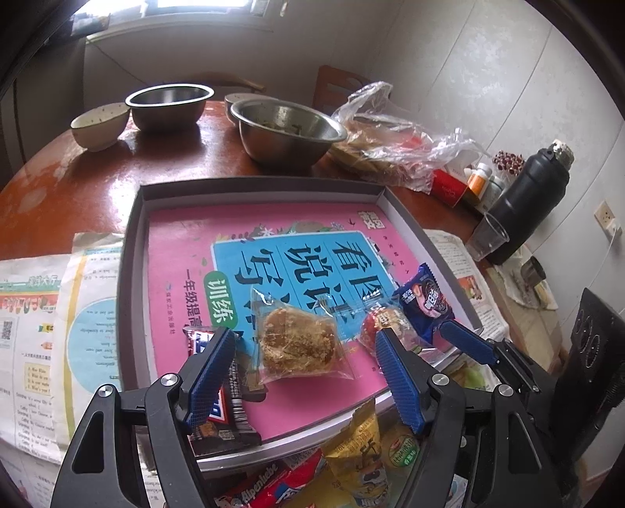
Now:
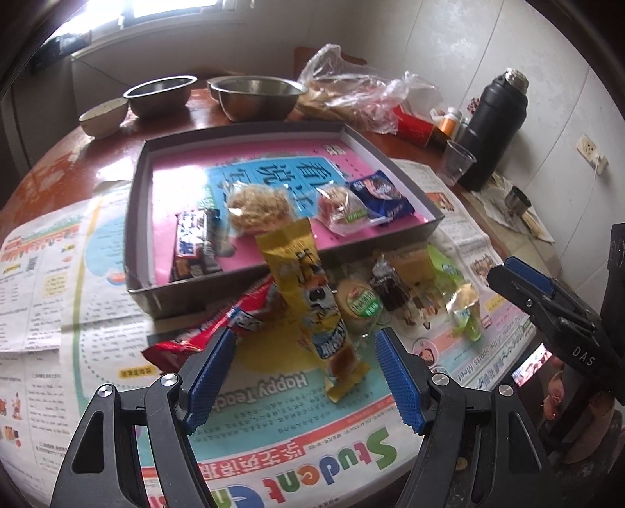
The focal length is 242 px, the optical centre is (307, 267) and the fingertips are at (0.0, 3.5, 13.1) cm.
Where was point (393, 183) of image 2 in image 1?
[436, 281]
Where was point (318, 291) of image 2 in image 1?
[374, 473]
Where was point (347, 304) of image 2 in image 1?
[389, 457]
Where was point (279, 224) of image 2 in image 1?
[324, 369]
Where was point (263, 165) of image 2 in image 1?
[292, 246]
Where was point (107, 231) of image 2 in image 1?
[92, 322]
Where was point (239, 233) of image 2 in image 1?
[273, 377]
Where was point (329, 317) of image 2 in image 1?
[378, 488]
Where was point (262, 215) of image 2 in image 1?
[305, 360]
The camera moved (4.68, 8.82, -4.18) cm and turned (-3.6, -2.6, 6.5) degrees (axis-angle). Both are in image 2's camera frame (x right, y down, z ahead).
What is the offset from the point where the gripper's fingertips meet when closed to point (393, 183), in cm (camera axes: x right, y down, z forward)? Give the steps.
In image 1: (436, 281)
Lens distortion: too large to triangulate
Estimated depth ≈ 26.4 cm
Right of the camera ≈ 10.2 cm
Down from the camera ≈ -10.1 cm
Offset = (right, down, depth) - fingertips = (10.2, -10.1, 26.4) - (0.0, 3.5, 13.1) = (10.2, -13.6, 13.3) cm
Would closing now pinch that exact spot? no
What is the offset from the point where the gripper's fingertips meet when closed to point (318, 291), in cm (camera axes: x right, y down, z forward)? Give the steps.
In image 1: (374, 473)
Lens distortion: too large to triangulate
Estimated depth ≈ 14.0 cm
Right of the camera = (x - centre x) · depth / focal length = (318 - 307) · 14.0 / 242 = 0.6 cm
Down from the camera = (y - centre y) · depth / focal length = (291 - 267) · 14.0 / 242 = 1.4 cm
Offset = (right, down, depth) - fingertips = (0.6, 1.4, 14.0) - (0.0, 3.5, 13.1) = (0.6, -2.1, 0.9) cm
Would closing now pinch that exact spot? maybe
